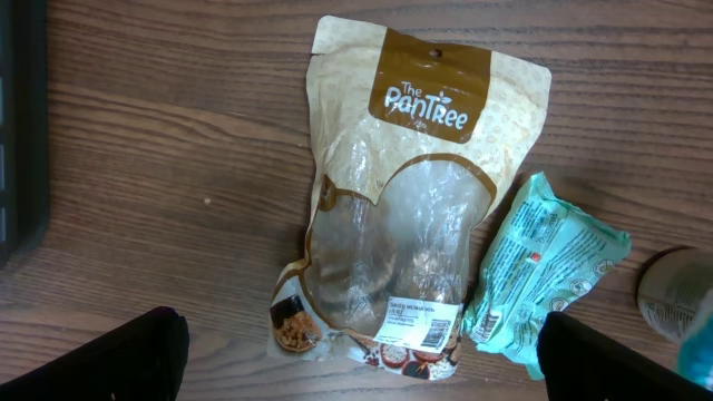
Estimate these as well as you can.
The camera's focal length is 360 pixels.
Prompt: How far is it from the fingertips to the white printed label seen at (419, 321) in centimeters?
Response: 14.5

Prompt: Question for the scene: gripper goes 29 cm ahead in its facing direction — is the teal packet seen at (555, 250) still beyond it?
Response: no

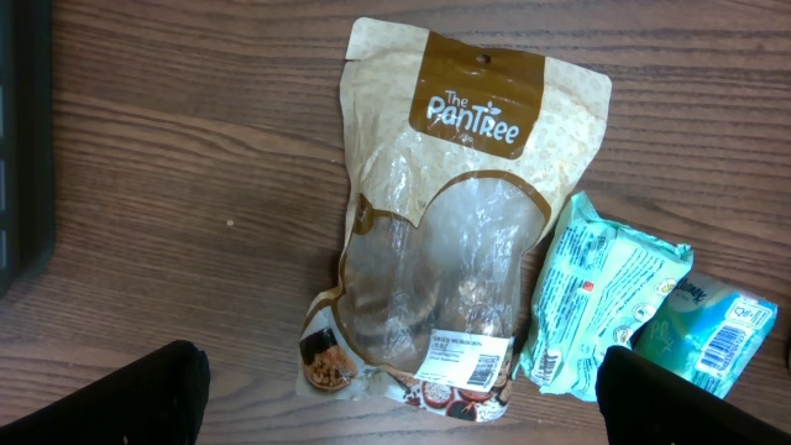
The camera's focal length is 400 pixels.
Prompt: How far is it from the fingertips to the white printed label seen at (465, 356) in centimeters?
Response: 14.6

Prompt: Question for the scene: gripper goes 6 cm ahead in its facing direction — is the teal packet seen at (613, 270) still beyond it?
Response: yes

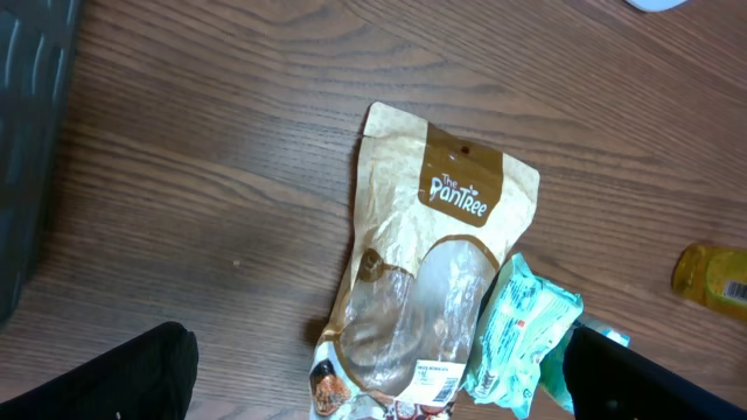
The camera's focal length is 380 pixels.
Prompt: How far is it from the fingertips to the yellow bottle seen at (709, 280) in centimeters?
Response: 41.0

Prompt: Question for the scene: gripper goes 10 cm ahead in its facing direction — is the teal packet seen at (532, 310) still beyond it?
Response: yes

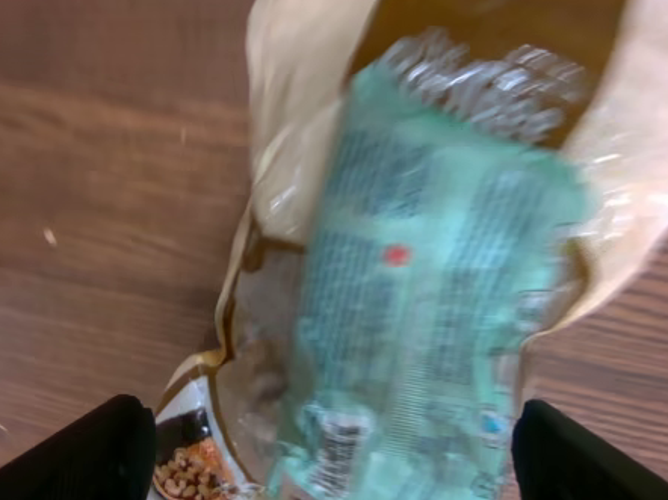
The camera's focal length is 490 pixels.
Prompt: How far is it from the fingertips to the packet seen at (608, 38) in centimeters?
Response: 14.5

